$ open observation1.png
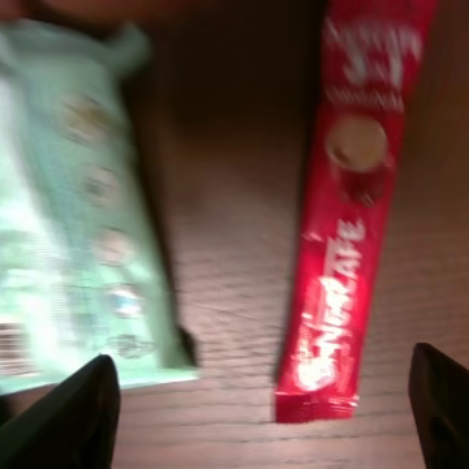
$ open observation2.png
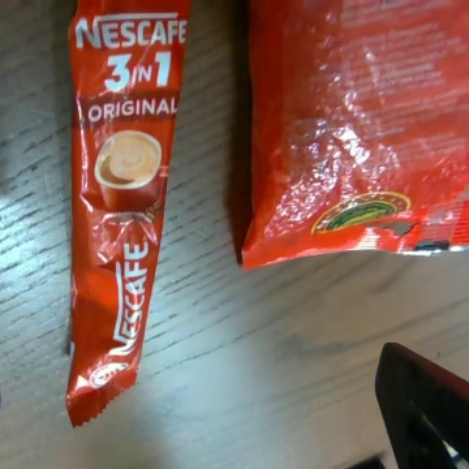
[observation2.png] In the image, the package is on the right.
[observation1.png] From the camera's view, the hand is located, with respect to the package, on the left.
